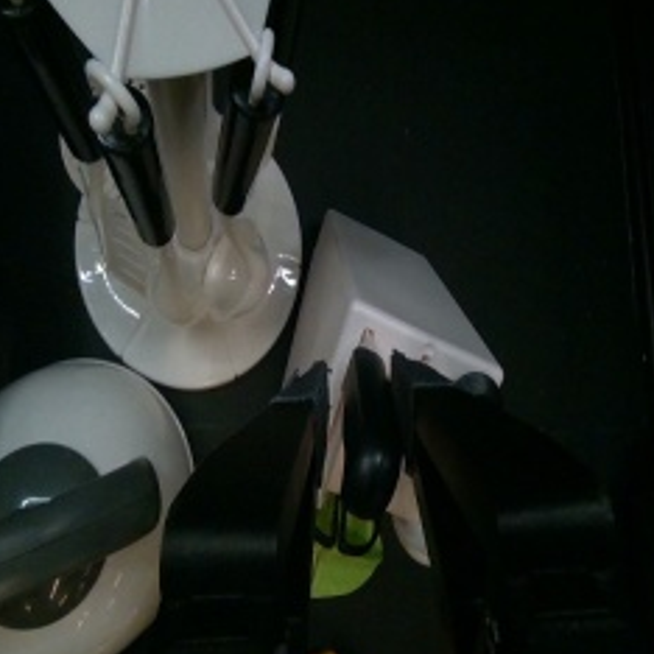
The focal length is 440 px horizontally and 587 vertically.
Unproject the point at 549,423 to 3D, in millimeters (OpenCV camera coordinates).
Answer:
(167, 54, 325)

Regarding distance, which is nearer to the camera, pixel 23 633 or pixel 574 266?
pixel 23 633

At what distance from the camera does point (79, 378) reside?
219mm

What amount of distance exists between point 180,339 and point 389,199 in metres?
0.162

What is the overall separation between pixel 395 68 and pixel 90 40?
0.281 metres

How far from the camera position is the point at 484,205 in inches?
13.19

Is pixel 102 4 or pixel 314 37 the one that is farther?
pixel 314 37

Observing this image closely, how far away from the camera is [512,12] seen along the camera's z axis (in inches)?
14.36

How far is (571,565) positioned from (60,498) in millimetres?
164

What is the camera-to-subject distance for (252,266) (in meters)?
0.210

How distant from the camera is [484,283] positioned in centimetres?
32.6

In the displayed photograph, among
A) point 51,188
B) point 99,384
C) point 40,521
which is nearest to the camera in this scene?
point 40,521

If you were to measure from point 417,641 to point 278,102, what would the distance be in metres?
0.270

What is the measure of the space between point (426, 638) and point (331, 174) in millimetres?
242

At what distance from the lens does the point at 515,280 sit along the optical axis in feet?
1.091

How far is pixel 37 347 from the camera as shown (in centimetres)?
25.1

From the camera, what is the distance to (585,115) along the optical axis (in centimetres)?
36.8

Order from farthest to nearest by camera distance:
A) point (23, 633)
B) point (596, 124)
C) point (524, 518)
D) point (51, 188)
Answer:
point (596, 124)
point (51, 188)
point (23, 633)
point (524, 518)

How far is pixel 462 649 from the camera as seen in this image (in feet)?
0.323

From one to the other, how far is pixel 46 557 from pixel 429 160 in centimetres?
29.1

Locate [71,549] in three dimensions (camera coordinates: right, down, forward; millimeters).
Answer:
(-90, 59, 156)

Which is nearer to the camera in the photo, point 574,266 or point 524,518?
point 524,518

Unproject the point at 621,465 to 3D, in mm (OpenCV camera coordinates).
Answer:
(231, 81, 335)
